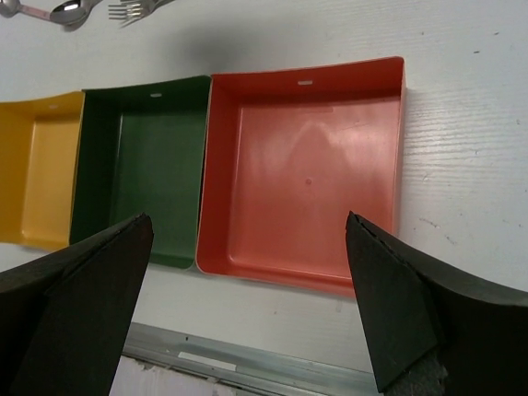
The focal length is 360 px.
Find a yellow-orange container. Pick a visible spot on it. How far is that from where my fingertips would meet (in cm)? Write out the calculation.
Where the fingertips would meet: pixel (248, 220), depth ≈ 14.9 cm
Yellow-orange container: pixel (35, 142), depth ≈ 56.1 cm
Ahead = object depth − fingertip depth = 56.1 − 14.9 = 41.2 cm
Right of the fingertips ≈ -35.2 cm
Down from the fingertips ≈ -7.7 cm
Straight-line distance = √(ahead² + right² + down²) = √(41.2² + (-35.2)² + (-7.7)²) = 54.7 cm
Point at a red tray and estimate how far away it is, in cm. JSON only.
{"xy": [303, 142], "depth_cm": 38.2}
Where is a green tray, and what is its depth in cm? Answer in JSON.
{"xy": [144, 133], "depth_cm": 47.4}
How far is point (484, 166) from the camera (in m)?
0.312
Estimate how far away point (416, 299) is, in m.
0.082
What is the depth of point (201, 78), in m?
0.369
